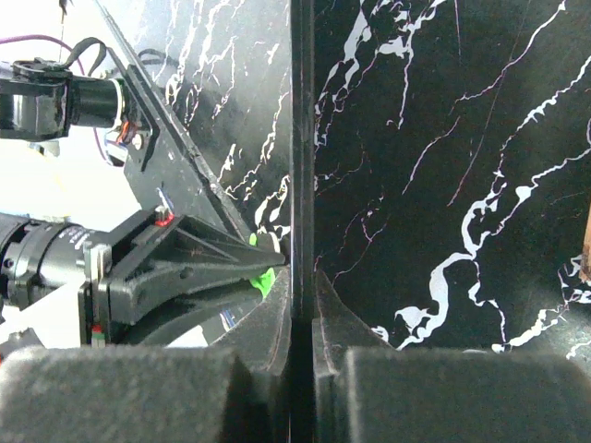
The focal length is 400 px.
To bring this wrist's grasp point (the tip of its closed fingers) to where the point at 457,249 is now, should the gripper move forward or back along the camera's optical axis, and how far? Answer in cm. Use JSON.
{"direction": "forward", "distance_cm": 6.8}

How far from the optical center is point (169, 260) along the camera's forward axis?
24.8 centimetres

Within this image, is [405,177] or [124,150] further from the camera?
[124,150]

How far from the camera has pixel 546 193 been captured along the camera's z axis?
182 mm

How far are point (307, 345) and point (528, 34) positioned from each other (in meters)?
0.181

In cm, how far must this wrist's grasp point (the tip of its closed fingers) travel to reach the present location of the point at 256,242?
20.6

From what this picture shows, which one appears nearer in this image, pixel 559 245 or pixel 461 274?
pixel 559 245

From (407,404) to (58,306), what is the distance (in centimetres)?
19.9

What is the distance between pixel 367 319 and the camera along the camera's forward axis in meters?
0.268

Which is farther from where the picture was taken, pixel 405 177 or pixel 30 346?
pixel 405 177

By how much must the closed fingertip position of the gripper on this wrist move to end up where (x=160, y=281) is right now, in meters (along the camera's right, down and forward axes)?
(-0.070, 0.013, 0.070)

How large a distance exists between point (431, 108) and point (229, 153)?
20.3 cm

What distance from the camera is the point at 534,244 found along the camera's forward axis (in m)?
0.188

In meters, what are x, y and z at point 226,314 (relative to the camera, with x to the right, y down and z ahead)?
(-0.068, 0.092, 0.398)

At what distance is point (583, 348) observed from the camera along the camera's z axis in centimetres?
17.6

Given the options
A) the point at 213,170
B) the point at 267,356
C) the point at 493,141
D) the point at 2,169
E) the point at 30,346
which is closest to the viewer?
the point at 267,356

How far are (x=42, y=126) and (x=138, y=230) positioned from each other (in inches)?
11.41

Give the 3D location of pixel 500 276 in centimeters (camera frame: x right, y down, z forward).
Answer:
(10.5, 2.8, 20.1)

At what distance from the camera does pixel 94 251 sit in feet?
0.664

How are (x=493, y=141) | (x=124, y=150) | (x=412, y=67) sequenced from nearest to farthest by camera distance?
(x=493, y=141) < (x=412, y=67) < (x=124, y=150)

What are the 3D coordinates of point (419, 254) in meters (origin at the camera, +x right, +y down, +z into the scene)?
(0.074, 0.019, 0.234)

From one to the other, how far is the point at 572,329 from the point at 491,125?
0.105 metres

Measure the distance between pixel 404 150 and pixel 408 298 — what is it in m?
0.090

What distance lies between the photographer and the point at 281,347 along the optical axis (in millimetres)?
78

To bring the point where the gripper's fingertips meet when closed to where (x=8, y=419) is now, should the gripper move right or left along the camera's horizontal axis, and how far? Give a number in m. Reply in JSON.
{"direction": "left", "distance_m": 0.019}

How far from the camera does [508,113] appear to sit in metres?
0.191

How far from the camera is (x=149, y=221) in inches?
10.40
